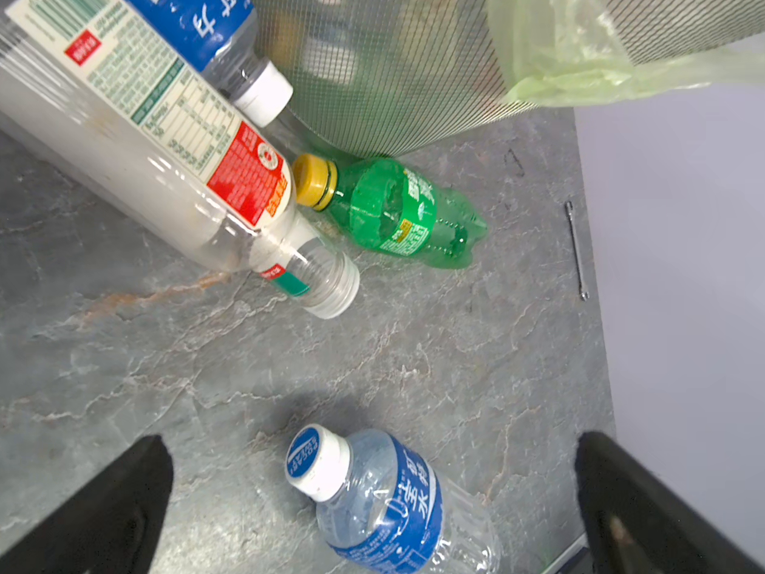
- If the blue-labelled bottle near (399, 519) stays put and the white-capped bottle near (50, 56) is nudged so they separate, which way is the white-capped bottle near (50, 56) nudged, right or left, as the camera sees it?
- Left
- A guess about which side of the white-capped bottle near (50, 56) the blue-labelled bottle near (399, 519) is on turned out incorrect. Which side was guessed, left or right?
- Left
- Viewed upside down, would the green bottle near (407, 218) look lower in the photo than the white-capped bottle near (50, 56)?
- No
